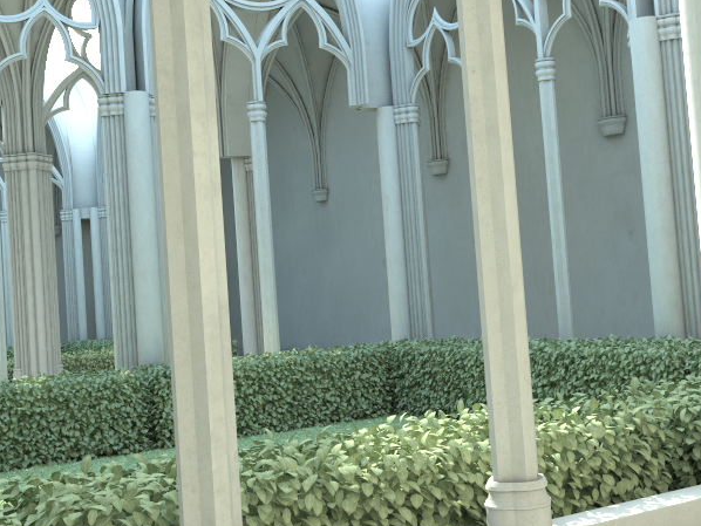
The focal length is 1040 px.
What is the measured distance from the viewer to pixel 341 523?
400cm

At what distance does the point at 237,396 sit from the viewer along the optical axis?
11.7m

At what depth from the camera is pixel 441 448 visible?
4423 millimetres

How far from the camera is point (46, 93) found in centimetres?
2590

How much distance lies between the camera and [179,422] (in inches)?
131

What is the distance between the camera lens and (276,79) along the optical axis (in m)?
24.4

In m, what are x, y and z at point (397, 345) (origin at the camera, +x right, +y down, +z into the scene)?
(0.59, 1.02, 13.02)

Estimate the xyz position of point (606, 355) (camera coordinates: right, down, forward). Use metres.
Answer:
(2.39, 0.86, 9.70)

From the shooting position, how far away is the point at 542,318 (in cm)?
1806

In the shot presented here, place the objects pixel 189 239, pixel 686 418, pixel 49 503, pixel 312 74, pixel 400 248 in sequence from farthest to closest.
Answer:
pixel 312 74 → pixel 400 248 → pixel 686 418 → pixel 49 503 → pixel 189 239

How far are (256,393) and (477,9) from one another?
8.21 m

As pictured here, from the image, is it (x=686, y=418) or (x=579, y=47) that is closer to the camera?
(x=686, y=418)

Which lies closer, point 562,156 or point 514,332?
point 514,332

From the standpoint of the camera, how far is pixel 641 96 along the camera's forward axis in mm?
10115

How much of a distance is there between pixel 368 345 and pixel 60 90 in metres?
7.26

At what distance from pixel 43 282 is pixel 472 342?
24.4 ft

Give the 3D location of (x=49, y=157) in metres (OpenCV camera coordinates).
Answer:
(-4.71, -1.65, 16.27)

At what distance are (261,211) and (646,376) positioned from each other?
5.47 m

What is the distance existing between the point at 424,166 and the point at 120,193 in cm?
982

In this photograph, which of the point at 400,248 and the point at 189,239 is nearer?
the point at 189,239

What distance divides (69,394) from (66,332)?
19.2 meters

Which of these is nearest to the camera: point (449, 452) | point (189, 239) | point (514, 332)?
point (189, 239)

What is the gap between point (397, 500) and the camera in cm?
413
